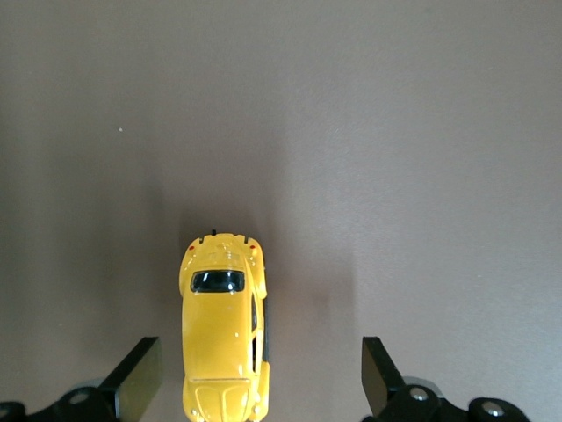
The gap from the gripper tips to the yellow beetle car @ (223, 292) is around 31 millimetres.
